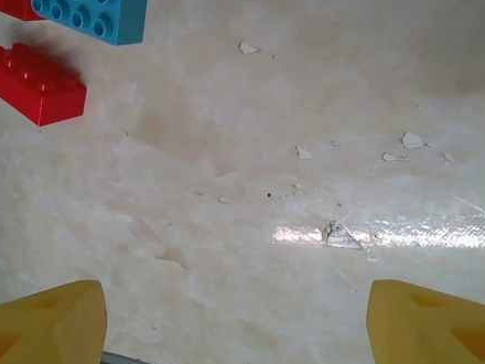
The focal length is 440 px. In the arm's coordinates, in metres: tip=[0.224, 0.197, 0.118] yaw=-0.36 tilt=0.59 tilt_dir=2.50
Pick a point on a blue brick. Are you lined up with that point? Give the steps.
Blue brick: pixel (88, 0)
Going straight down, the gripper lands at: (376, 158)
Error right in the image: about -0.143 m
Error up in the image: about 0.065 m
Image right, in the arm's axes = (cos(yaw), sin(yaw)) = (cos(-0.36), sin(-0.36)) = (0.936, -0.352)
Image up, in the arm's axes = (-sin(yaw), cos(yaw)) = (0.352, 0.936)
Move = error right * image right + error up * image up = -0.143 * (0.936, -0.352) + 0.065 * (0.352, 0.936) = (-0.111, 0.111) m
Target = tip + move = (0.224, 0.197) + (-0.111, 0.111) = (0.113, 0.308) m
Length of the move = sqrt((-0.111)^2 + 0.111^2) = 0.157 m
Lined up (within 0.02 m)? 0.157 >= 0.02, so no
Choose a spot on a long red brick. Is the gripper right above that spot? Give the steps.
Long red brick: pixel (30, 84)
Going straight down, the gripper lands at: (376, 158)
Error right in the image: about -0.188 m
Error up in the image: about 0.020 m
Image right, in the arm's axes = (cos(yaw), sin(yaw)) = (cos(-0.36), sin(-0.36)) = (0.936, -0.352)
Image up, in the arm's axes = (-sin(yaw), cos(yaw)) = (0.352, 0.936)
Move = error right * image right + error up * image up = -0.188 * (0.936, -0.352) + 0.020 * (0.352, 0.936) = (-0.169, 0.085) m
Target = tip + move = (0.224, 0.197) + (-0.169, 0.085) = (0.055, 0.282) m
Length of the move = sqrt((-0.169)^2 + 0.085^2) = 0.189 m
Lined up (within 0.02 m)? 0.189 >= 0.02, so no
